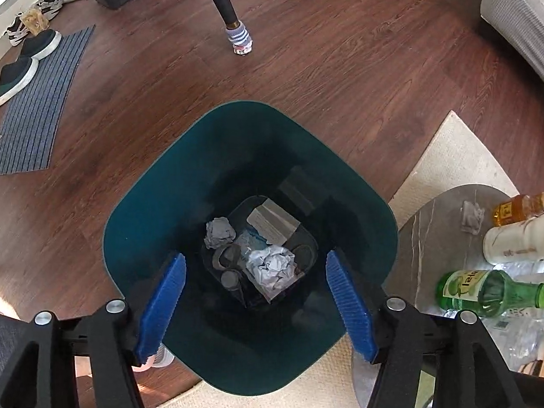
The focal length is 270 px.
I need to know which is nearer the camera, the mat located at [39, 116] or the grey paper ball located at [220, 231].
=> grey paper ball
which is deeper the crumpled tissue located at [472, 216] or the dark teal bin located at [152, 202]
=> crumpled tissue
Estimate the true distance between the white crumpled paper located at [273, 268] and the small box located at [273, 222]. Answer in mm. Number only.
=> 76
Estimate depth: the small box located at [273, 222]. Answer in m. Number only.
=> 0.442
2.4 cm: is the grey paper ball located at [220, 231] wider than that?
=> yes
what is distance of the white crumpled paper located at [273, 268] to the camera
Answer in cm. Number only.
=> 42.3
